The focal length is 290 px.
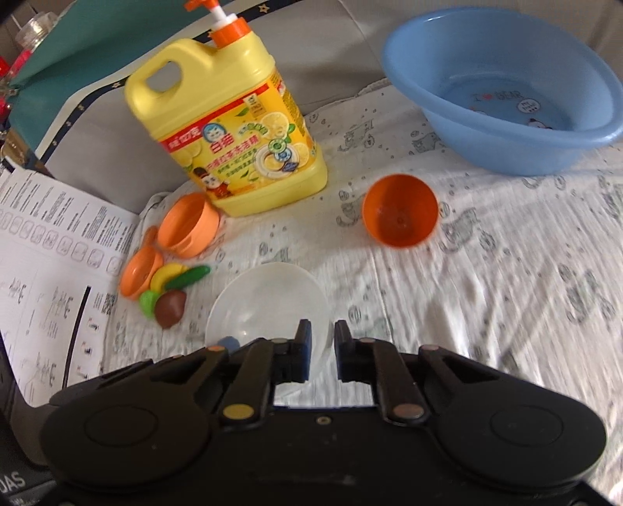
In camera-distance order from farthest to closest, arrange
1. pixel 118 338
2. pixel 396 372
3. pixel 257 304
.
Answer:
pixel 118 338 → pixel 257 304 → pixel 396 372

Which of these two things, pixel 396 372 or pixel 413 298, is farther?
pixel 413 298

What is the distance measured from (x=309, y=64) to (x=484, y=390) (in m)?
0.407

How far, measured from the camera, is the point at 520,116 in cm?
26.2

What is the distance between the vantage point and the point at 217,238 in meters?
0.360

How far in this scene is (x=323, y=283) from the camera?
0.876 feet

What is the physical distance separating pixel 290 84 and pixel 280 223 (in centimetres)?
20.7

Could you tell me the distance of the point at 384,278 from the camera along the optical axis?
9.72 inches

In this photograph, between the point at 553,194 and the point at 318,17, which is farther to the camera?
the point at 318,17

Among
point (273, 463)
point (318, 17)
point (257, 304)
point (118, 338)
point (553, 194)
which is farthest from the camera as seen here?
point (118, 338)

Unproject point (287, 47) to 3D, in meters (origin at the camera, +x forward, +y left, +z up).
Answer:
(0.317, 0.048, 0.287)

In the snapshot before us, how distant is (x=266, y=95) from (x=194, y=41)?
9.5 centimetres

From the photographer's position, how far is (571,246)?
186 millimetres

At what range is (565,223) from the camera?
196 millimetres

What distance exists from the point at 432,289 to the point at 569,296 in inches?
4.87

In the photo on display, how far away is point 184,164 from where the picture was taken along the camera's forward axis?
281 mm

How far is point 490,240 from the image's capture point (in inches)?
8.80

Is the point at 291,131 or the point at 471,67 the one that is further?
the point at 471,67

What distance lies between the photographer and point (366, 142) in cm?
33.0

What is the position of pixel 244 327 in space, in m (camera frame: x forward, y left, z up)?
(0.177, 0.050, -0.045)

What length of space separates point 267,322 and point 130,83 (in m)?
0.267

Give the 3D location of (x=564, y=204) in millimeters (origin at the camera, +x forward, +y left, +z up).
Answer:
(203, -234, 51)

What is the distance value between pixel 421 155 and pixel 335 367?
0.234 m
